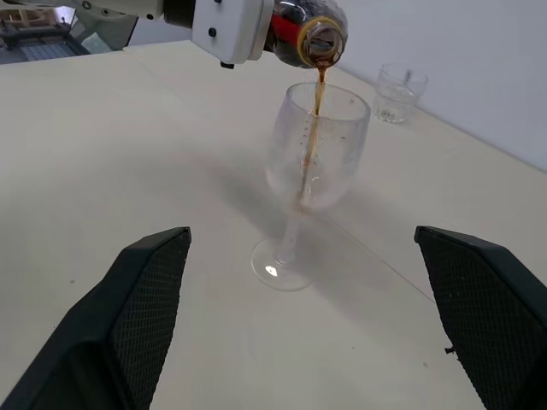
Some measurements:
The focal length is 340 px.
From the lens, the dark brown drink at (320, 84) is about 247 mm away.
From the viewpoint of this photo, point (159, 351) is 76 mm away.
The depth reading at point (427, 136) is 612 mm.
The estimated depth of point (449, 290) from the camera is 85 mm.
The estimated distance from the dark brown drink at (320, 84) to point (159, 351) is 218 mm.
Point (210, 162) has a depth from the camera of 460 mm.
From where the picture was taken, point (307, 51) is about 227 mm away.
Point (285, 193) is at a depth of 270 mm.
